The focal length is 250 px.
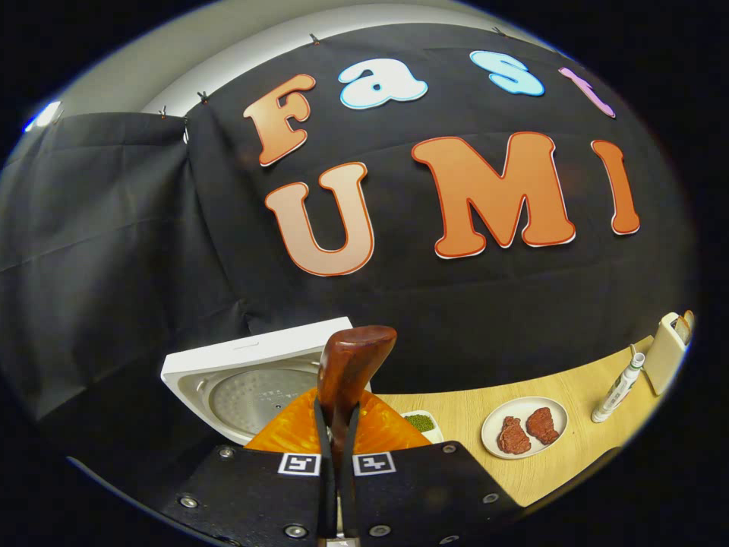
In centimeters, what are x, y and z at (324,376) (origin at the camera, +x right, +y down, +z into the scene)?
(-1.5, 4.8, 9.1)

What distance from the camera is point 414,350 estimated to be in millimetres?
658

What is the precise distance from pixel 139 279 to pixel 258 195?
47.8 centimetres

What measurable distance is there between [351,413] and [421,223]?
0.523 metres

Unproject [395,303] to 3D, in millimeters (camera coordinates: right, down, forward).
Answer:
(83, 90, 638)

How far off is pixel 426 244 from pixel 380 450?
1.772 ft

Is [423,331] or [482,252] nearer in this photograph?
[482,252]

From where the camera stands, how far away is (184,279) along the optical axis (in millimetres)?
620

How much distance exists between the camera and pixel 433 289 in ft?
1.952

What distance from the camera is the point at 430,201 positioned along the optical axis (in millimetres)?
532

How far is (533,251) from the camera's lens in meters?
0.487

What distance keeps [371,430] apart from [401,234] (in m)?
0.535

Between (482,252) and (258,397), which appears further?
(482,252)

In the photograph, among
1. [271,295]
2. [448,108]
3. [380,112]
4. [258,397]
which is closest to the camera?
[258,397]

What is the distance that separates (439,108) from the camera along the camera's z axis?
451 mm

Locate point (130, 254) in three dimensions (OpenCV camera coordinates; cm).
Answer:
(-65.2, -6.7, 44.4)

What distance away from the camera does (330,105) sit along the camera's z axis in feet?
1.721

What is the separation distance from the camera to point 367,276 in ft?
2.105

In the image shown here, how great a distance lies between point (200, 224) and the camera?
727 millimetres

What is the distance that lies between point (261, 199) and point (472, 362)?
84.9 centimetres

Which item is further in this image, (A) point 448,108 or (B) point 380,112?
(B) point 380,112

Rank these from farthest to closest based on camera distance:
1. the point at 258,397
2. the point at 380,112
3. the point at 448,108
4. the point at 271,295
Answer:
the point at 271,295
the point at 380,112
the point at 448,108
the point at 258,397

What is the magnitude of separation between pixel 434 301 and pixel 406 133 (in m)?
0.485
